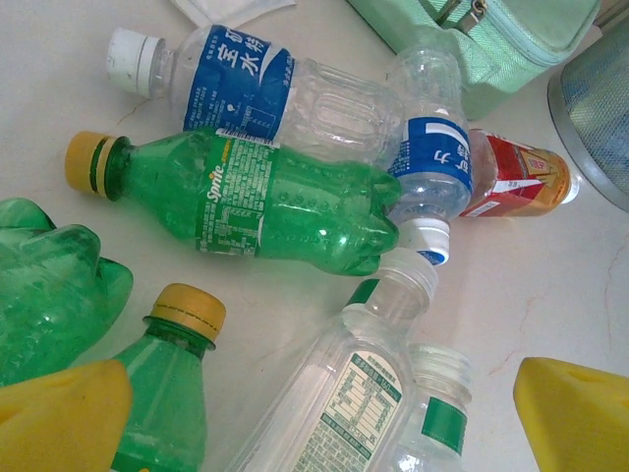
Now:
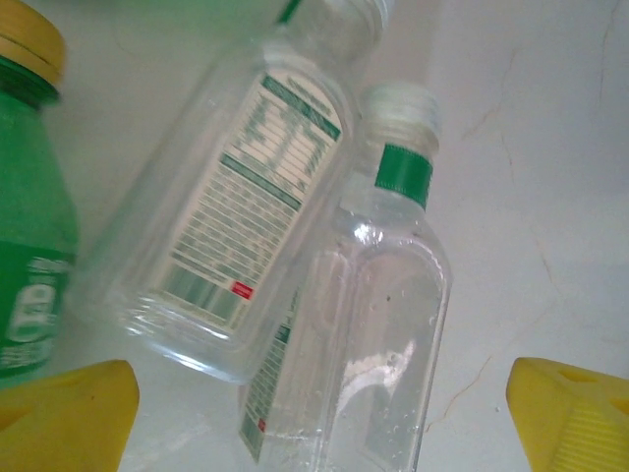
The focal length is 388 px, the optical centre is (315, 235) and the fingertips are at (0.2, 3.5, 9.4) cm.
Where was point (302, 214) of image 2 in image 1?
[371, 461]
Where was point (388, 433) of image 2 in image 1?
out of view
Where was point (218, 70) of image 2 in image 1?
[321, 346]
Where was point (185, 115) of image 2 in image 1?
[296, 376]
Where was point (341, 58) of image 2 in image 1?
[400, 332]
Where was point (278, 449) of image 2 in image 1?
out of view
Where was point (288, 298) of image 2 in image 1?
out of view
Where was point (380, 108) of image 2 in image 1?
[426, 365]
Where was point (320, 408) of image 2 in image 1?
out of view
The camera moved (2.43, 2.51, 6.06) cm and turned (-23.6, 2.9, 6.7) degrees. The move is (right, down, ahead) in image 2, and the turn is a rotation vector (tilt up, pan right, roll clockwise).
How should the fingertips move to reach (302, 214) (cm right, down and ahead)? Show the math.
Match in image 1: (371, 461)
Lens distortion: small
Corrected for the turn = (371, 461) rotated by (23.6, -2.9, -6.7) degrees = (359, 274)
Disparity in y = 274 − 214 = 60 px
Pixels from centre = 274 − 235 = 39 px
Depth = (focal length × move down − pixels from centre × move ahead) ÷ disparity = (388 × 2.51 − 39 × 6.06) ÷ 60 = (973.88 − 236.34) ÷ 60 = 737.54 ÷ 60 = 12.3 cm
Right of the camera = (x − centre x) × depth ÷ focal length = (302 − 315) × 12.3 ÷ 388 = -0.4 cm
Down from the camera = (y − centre y) × depth ÷ focal length = (214 − 235) × 12.3 ÷ 388 = -0.7 cm
Offset = (right, down, depth) − fingertips = (-0.4, -0.7, 12.3) − (0.2, 3.5, 9.4) = (-0.6, -4.2, 2.9) cm
Between the fingers? no
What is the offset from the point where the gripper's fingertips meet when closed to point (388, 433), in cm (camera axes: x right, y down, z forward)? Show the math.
Match in image 1: out of view, so can't triangulate
Depth by eye ≈ 15.8 cm
Right of the camera = (x − centre x) × depth ÷ focal length = (388 − 315) × 15.8 ÷ 388 = 3.0 cm
Down from the camera = (y − centre y) × depth ÷ focal length = (433 − 235) × 15.8 ÷ 388 = 8.1 cm
Offset = (right, down, depth) − fingertips = (3.0, 8.1, 15.8) − (0.2, 3.5, 9.4) = (2.8, 4.6, 6.4) cm
Between the fingers? no
